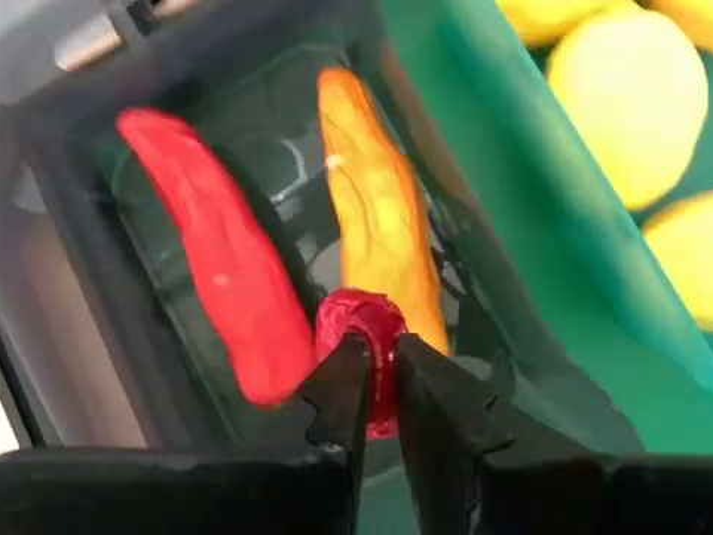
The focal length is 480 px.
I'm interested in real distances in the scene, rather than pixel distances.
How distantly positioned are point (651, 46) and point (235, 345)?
0.174 metres

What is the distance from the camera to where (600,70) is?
0.163 meters

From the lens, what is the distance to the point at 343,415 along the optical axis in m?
0.069

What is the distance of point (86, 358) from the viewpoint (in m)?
0.207

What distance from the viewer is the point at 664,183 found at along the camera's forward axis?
164mm

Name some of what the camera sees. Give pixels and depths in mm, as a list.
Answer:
- red pepper (210,254): 181 mm
- small glossy red berry (360,330): 108 mm
- dark bin (33,223): 196 mm

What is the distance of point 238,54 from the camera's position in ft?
0.603

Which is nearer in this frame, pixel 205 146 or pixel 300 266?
pixel 205 146

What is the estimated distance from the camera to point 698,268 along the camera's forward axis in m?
0.163

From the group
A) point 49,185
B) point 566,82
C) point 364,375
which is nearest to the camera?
point 364,375

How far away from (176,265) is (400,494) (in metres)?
0.141

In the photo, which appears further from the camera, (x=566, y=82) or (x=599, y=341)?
(x=599, y=341)

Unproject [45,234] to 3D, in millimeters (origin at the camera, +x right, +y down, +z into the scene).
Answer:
(-133, -14, 198)

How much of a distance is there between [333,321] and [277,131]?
11.6 cm

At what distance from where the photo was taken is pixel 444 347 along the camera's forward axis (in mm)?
167

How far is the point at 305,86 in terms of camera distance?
20.2 cm

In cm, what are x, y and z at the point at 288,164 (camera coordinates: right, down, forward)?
(-2.9, -4.4, 20.5)

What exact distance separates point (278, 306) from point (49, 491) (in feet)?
0.465
